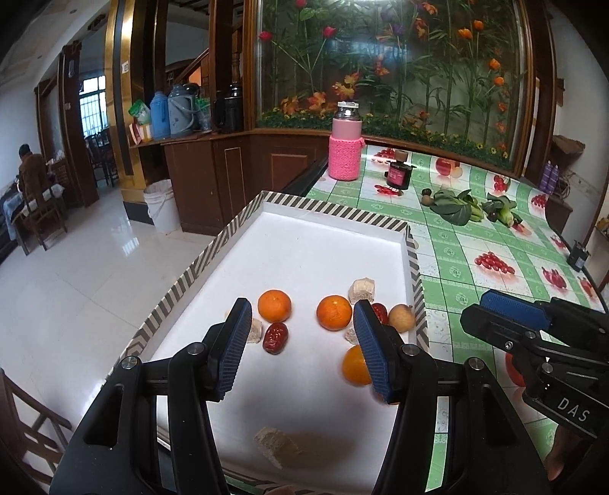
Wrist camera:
If I'm looking through this camera, how far away is the pink-sleeved bottle @ (x=345, y=147)?
Answer: 48.3cm
Give me the range from the camera to the point at (x=135, y=298).
Answer: 112.0cm
Quick one: depth of the tan round fruit @ (x=402, y=317)?
Answer: 19.6cm
What is the depth value of the dark jar @ (x=398, y=175)?
Answer: 49.9cm
